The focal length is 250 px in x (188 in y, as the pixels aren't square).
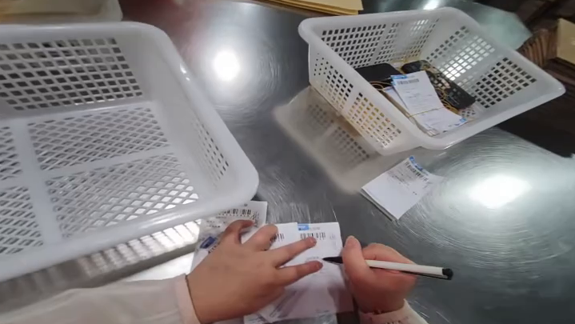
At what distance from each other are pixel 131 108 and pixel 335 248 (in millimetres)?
376

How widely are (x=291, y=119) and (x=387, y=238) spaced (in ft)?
1.945

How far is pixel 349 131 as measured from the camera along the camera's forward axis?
442 millimetres

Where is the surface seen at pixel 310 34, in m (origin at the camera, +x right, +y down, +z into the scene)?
(0.033, -0.236, 0.380)

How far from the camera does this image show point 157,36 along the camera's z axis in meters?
0.305

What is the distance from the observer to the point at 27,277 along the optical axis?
0.798ft

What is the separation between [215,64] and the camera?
3563 millimetres

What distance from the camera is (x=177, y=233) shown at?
0.957 ft

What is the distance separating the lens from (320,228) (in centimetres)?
32.1

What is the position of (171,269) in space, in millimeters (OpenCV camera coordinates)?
(-128, 158, 271)

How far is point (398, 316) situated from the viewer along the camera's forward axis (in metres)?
0.230

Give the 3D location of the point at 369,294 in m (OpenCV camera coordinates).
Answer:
(0.081, 0.174, 0.235)

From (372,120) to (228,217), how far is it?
10.55 inches

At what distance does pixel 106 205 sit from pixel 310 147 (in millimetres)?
368

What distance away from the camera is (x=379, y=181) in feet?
1.249

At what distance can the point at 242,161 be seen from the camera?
9.17 inches
